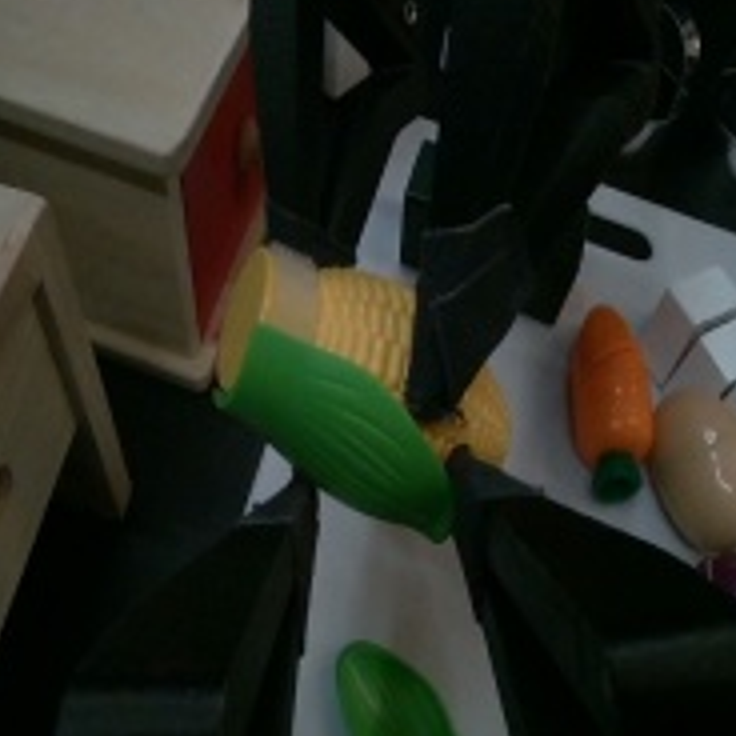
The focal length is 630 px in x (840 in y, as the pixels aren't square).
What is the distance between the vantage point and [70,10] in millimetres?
243

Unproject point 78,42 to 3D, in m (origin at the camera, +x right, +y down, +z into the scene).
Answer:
(-0.109, -0.092, 0.236)

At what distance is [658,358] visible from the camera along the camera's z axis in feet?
1.147

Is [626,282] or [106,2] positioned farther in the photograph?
[626,282]

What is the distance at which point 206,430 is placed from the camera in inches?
11.68

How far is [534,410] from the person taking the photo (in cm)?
33.3

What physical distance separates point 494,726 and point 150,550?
15.4 centimetres

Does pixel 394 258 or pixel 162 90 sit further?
pixel 394 258

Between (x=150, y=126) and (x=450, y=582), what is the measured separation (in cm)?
18.5

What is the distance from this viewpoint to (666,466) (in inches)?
11.75

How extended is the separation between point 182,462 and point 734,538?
25.3 cm

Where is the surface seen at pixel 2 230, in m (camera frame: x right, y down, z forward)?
(-0.096, -0.027, 0.164)

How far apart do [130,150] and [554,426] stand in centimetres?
22.6

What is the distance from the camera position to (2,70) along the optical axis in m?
0.224

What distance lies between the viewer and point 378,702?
0.232 m

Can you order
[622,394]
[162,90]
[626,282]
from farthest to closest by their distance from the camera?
[626,282], [622,394], [162,90]

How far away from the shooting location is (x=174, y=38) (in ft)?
0.799

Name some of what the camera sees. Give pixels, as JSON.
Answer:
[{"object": "husk", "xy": [338, 426]}]
